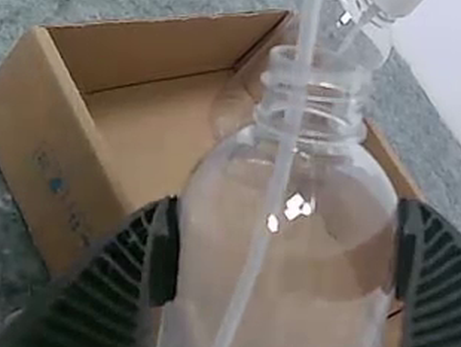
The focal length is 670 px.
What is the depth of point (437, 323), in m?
0.097
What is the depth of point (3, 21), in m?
0.269
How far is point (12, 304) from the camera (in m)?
0.211
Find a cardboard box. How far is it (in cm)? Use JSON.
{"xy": [107, 88], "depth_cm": 28.1}
